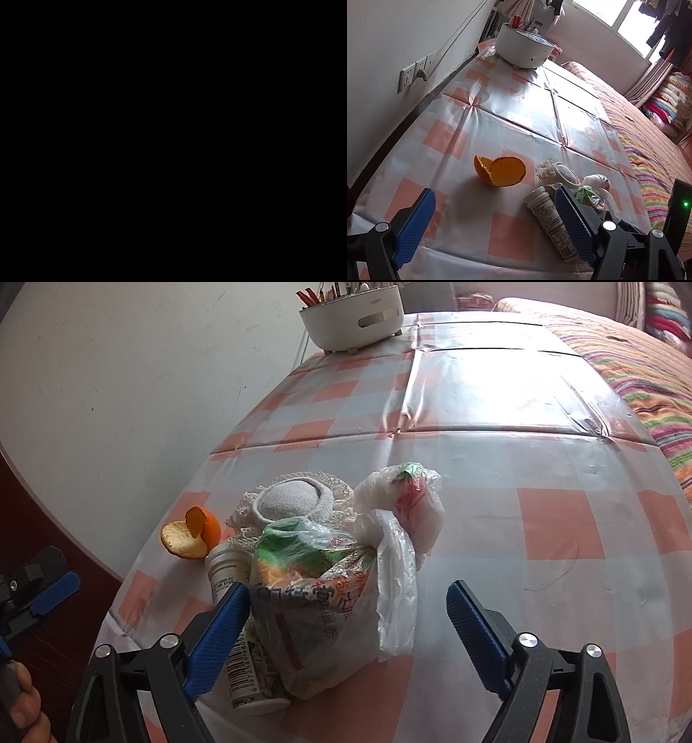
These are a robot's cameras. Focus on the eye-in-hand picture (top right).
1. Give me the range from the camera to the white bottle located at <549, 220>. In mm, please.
About 207 mm.
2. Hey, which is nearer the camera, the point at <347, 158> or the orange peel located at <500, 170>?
The orange peel located at <500, 170>.
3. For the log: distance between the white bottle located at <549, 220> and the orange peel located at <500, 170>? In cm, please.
About 8.5 cm.
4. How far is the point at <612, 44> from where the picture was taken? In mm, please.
About 2259 mm.
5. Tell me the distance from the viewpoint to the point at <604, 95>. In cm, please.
About 101.6 cm.
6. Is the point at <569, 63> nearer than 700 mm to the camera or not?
No.
